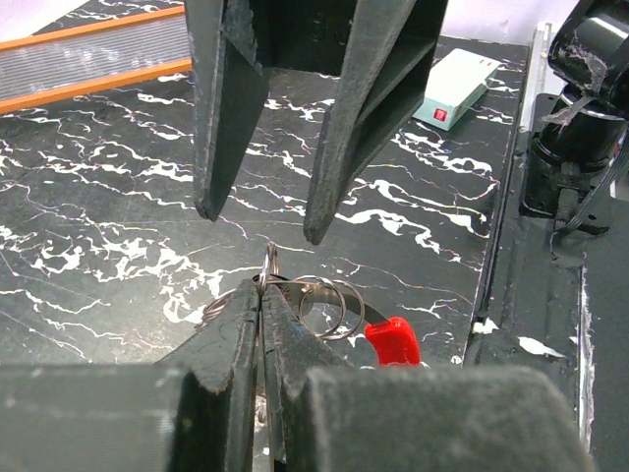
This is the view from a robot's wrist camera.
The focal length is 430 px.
- Report the depth value at pixel (145,203). Tell me briefly.
- The distance between the lens and pixel (145,203) is 391 mm.
- Figure out the depth difference between pixel (532,148) and the closer pixel (546,359)
Use a full sentence.
- The distance from the camera to pixel (532,148) minus the distance to pixel (546,359) comes out to 138 mm.
- Which is the far one, pixel (469,343) or pixel (148,69)? Use a full sentence.
- Comparing how far pixel (469,343) and pixel (148,69) are from the camera, the farther is pixel (148,69).
